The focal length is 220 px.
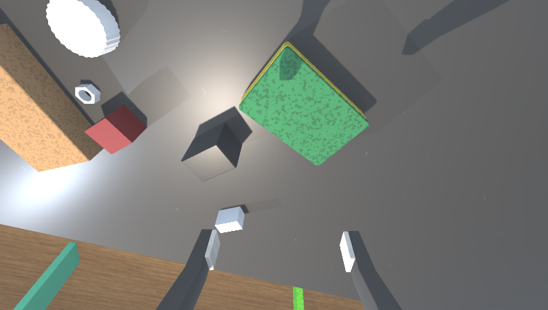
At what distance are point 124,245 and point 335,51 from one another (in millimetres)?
425

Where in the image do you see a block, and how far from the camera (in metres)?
(213, 152), 0.205 metres

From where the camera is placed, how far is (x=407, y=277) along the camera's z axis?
416 mm

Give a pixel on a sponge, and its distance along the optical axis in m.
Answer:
(302, 106), 0.193 m

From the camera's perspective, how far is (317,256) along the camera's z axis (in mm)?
380

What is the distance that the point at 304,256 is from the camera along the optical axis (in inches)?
15.04

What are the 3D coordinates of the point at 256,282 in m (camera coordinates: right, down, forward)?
(-0.185, 1.329, 2.350)

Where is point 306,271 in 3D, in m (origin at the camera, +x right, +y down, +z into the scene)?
(0.060, 0.215, 0.412)

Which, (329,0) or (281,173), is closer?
(329,0)

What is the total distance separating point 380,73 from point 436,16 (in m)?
0.05

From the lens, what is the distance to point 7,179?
29.1 centimetres

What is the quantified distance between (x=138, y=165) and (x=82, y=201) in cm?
12.2

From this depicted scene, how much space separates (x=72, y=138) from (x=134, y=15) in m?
0.13

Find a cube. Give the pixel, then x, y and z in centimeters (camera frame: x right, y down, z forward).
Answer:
(116,130), at (-14.4, -2.3, 20.8)

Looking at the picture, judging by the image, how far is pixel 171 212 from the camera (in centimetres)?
32.2

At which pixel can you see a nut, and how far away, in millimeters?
(84, 96), 217 millimeters

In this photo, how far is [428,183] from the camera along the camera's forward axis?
27.6cm

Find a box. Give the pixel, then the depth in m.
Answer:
(31, 106), 0.194 m

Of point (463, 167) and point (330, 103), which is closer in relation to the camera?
point (330, 103)

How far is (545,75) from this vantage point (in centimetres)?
19.7

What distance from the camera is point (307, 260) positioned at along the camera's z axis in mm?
388

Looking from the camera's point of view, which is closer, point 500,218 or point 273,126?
point 273,126

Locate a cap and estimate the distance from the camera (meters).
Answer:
(83,25), 0.168 meters
